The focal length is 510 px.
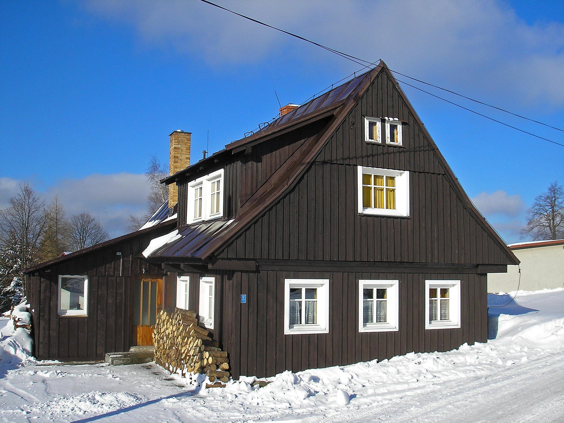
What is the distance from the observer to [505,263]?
14812mm

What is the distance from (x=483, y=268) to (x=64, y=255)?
40.7 ft

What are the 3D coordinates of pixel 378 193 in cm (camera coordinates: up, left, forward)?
(48, -260, 1355)

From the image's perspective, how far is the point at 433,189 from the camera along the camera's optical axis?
14016 millimetres

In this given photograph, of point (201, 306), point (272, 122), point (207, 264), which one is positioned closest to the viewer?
point (207, 264)

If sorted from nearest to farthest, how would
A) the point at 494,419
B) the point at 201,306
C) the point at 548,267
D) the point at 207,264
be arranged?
the point at 494,419, the point at 207,264, the point at 201,306, the point at 548,267

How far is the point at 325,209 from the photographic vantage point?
40.6 feet

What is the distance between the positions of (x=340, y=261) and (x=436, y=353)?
12.2 ft

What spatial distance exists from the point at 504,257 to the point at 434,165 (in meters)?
3.55

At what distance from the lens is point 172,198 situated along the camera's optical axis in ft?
64.9

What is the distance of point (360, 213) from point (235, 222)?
3.32 meters

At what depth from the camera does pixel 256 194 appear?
41.0ft

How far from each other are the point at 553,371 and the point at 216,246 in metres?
8.10

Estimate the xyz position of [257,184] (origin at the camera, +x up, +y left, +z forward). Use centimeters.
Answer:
(67, 60, 1266)

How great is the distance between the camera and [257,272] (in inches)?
448

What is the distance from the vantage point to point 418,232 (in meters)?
13.6

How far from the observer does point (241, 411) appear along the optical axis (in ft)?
29.3

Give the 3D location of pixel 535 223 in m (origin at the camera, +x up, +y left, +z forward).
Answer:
(-1.45, -29.93, 59.75)

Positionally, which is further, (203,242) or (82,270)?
(82,270)

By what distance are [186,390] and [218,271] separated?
267 centimetres

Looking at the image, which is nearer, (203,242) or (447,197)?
(203,242)

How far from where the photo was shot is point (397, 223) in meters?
13.4

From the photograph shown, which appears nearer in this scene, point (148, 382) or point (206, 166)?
point (148, 382)
